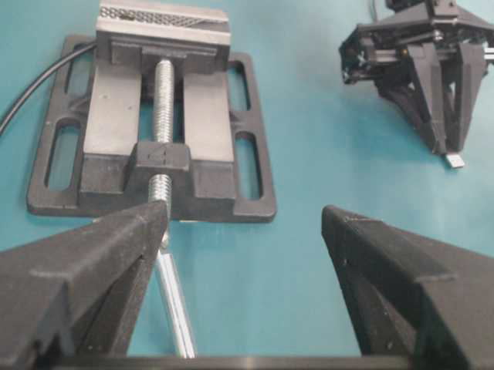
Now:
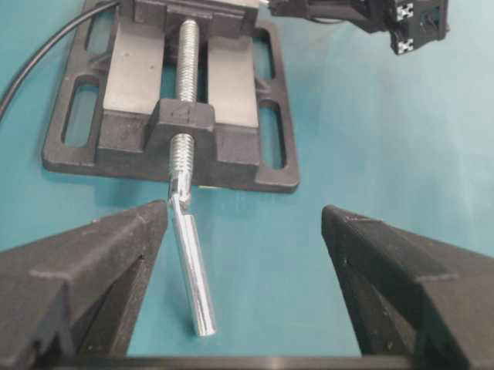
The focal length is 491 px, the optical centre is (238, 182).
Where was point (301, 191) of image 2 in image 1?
[278, 220]
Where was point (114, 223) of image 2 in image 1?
on the gripper
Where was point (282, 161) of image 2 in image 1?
[259, 192]
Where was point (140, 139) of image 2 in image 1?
[120, 180]
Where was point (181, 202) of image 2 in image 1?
hidden
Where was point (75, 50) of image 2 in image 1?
[55, 93]
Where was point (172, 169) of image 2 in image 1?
hidden
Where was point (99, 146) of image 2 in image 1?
[81, 190]
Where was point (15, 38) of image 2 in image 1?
out of view
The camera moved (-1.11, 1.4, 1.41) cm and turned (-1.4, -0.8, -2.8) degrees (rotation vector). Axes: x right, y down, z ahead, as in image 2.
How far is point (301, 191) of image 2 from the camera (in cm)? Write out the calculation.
Same point in image 1: (278, 220)
Lens distortion: small
Without the rotation = (278, 220) rotated by (1.4, 0.8, 2.8) degrees = (283, 210)
Parallax in y = 210 - 191 = 19 px
Pixels from centre = 210 - 182 = 28 px
Depth = (focal length · move down - pixels from centre · move ahead) / parallax = (491 · 1.4 - 28 · 1.41) / 19 = (687.4 - 39.48) / 19 = 647.92 / 19 = 34.1 cm
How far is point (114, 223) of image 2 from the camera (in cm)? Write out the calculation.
Same point in image 1: it moves with the camera, so can't triangulate
Depth by eye ≈ 12.9 cm
